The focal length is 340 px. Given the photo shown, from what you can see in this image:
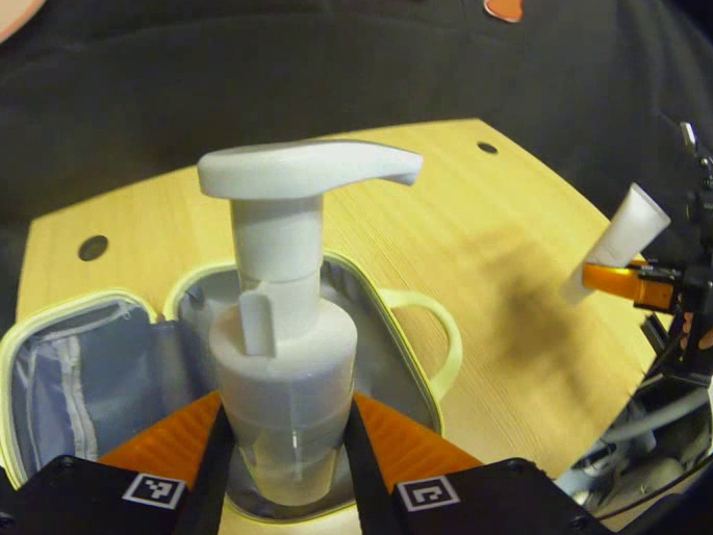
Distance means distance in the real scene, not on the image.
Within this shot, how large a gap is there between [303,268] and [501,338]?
1.094ft

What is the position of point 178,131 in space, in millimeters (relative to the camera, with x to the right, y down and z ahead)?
(-270, -247, 429)

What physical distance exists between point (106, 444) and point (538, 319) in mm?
508

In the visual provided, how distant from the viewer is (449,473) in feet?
0.272

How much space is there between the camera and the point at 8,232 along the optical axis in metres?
0.347

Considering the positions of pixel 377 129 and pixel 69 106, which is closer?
pixel 69 106

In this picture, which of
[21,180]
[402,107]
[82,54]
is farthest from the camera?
[402,107]

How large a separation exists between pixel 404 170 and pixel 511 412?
0.328m

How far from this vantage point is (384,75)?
49.7 centimetres

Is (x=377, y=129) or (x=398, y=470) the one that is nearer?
(x=398, y=470)

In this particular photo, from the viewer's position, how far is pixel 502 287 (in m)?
0.390

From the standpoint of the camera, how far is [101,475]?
2.11 inches

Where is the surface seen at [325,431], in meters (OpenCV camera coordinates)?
(-0.009, 0.068, 0.109)

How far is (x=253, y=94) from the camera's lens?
0.424m

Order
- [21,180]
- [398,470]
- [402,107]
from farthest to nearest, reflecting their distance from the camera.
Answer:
[402,107] → [21,180] → [398,470]

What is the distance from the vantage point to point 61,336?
0.863ft

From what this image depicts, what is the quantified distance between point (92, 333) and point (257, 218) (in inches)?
13.75

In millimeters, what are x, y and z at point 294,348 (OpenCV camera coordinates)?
(-18, 27, 94)

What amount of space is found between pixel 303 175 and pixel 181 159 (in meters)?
0.523

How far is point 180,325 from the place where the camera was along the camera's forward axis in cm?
30.2

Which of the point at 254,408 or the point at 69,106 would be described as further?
the point at 69,106

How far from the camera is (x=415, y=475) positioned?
83 mm

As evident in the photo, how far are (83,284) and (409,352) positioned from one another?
1.360 feet
